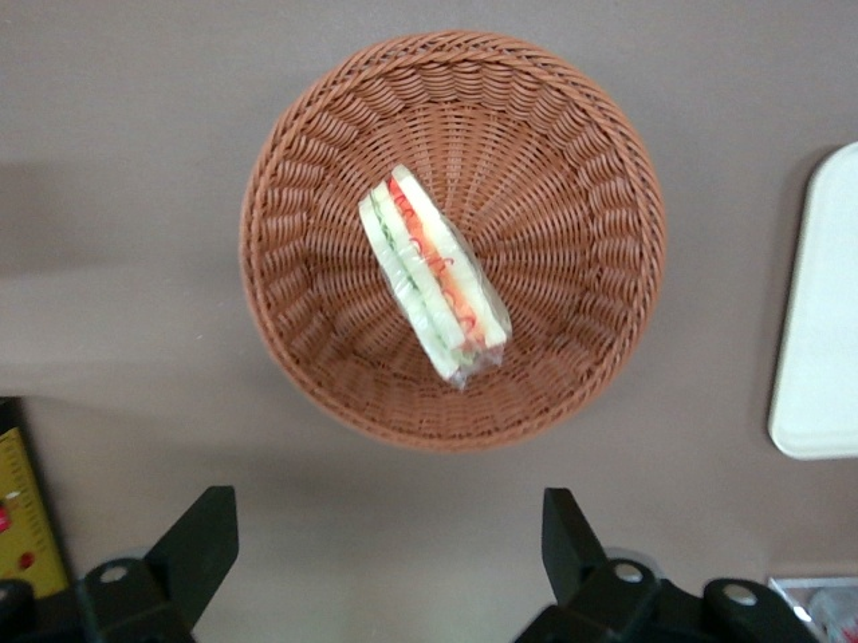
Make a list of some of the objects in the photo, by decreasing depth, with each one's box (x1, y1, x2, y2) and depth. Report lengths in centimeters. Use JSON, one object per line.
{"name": "yellow black box", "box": [0, 398, 68, 597], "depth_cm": 46.2}
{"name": "white plastic tray", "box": [770, 143, 858, 459], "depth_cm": 45.1}
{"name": "brown wicker basket", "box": [240, 31, 665, 451], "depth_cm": 37.9}
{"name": "clear plastic package", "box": [359, 165, 512, 388], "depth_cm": 30.4}

